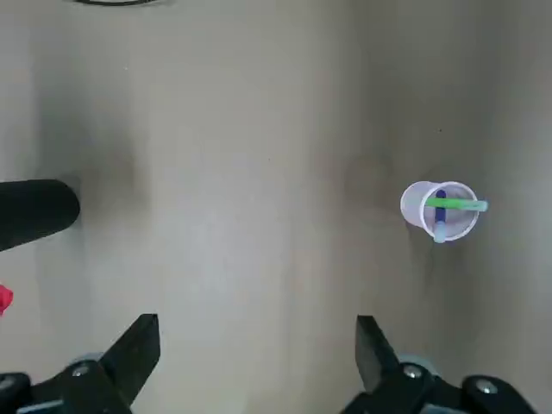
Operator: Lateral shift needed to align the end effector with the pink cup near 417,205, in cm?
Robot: Right by 22.3 centimeters
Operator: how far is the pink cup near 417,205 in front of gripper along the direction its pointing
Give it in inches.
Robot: Around 15.0 inches
